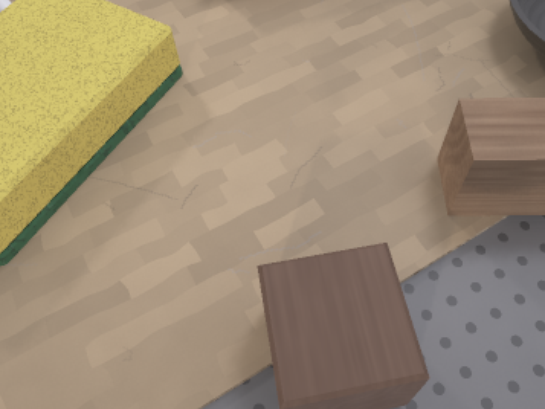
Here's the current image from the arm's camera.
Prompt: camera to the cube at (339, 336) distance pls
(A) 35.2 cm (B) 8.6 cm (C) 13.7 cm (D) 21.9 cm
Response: C

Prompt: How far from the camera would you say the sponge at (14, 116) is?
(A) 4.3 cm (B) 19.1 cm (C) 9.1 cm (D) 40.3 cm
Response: B

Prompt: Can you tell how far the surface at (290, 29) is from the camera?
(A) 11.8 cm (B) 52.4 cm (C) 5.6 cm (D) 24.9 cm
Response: D

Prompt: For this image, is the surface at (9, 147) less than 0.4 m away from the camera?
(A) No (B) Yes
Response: B

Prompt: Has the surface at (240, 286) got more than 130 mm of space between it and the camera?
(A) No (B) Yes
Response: B

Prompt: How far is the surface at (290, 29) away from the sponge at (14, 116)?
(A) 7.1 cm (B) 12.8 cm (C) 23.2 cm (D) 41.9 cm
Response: B

